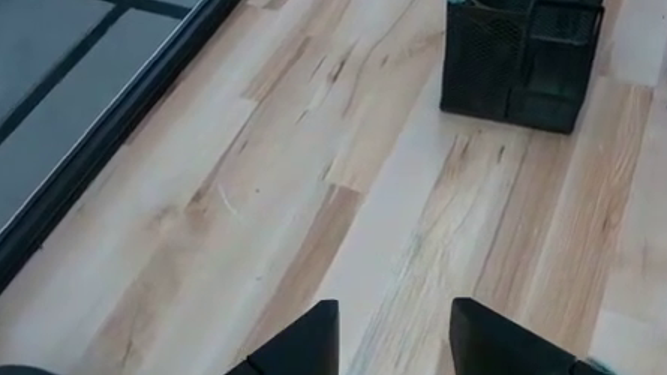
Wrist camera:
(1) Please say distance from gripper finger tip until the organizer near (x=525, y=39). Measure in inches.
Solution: 11.1 inches
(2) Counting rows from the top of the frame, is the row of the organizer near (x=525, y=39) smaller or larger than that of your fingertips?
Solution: smaller
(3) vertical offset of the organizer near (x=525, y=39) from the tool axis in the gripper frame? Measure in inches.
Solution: up: 2.8 inches
